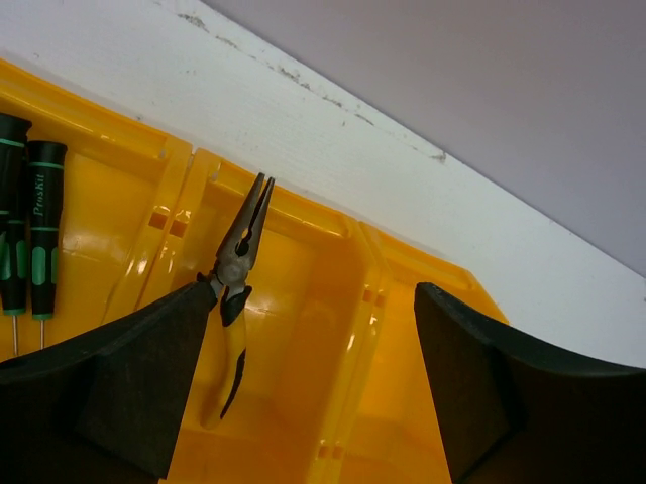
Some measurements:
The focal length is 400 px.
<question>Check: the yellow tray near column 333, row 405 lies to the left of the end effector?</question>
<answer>No.</answer>
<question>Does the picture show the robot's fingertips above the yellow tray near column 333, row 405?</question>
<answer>Yes.</answer>
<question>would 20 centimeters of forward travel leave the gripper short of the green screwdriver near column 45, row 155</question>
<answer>No.</answer>
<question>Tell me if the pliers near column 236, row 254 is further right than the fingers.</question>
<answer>No.</answer>
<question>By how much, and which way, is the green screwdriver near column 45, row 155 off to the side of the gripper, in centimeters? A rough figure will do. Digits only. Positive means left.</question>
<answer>14</answer>
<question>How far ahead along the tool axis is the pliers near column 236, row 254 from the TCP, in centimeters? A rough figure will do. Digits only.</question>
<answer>6</answer>
